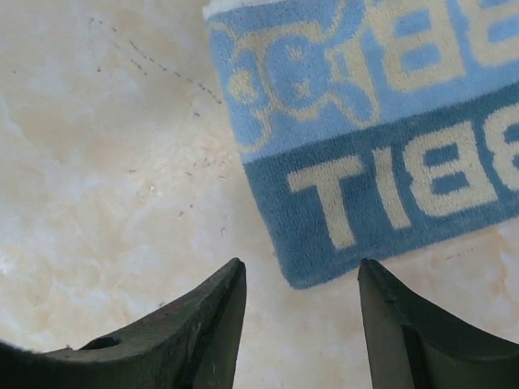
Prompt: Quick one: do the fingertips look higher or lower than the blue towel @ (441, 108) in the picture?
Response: Lower

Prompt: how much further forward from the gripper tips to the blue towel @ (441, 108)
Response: 7.4 centimeters

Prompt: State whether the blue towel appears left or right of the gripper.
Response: Right

